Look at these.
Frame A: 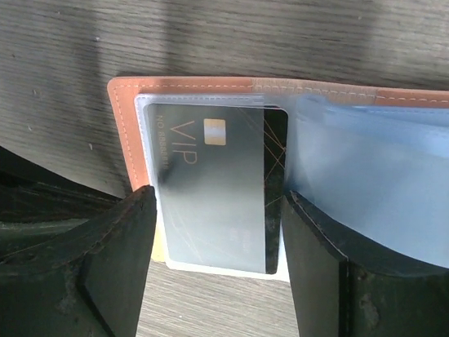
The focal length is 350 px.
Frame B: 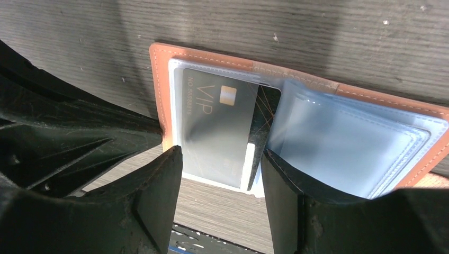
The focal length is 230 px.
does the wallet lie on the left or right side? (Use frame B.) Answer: right
